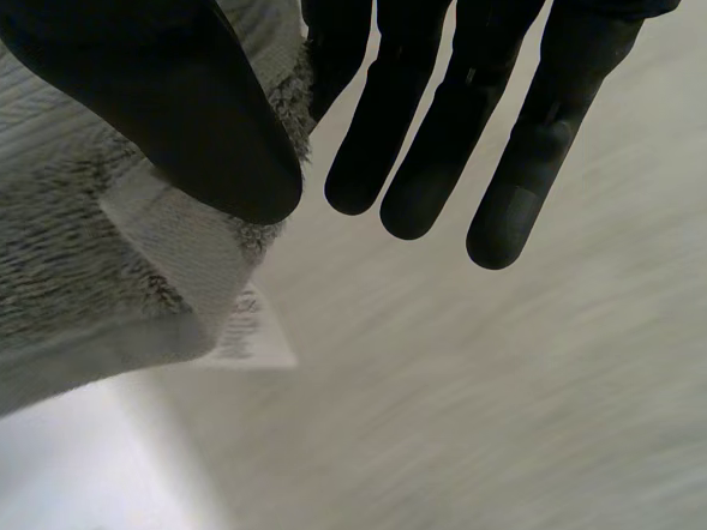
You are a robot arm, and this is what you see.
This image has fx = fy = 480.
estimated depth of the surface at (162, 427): 60.6 cm
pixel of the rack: not visible
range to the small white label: 59.1 cm
